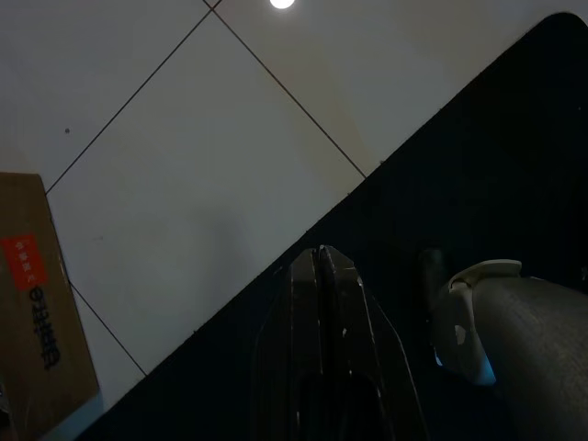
Work out how far the point at x=349, y=344 is from the camera's viewpoint.
68 mm
Length of the straight line joining the point at x=241, y=216 and the point at x=423, y=271?
340 mm
Need to know if the point at x=2, y=290 is further from the camera than the point at x=480, y=303. True or false?
True
If you stretched a string from the point at x=414, y=151 straight to the point at x=2, y=290, how long would it be?
737 mm
Looking at this photo, what's the depth of the point at x=293, y=50?
646 mm
Give me the range from the camera to the point at x=414, y=151.
634 mm
Let me know the depth of the point at x=423, y=271.
634 mm
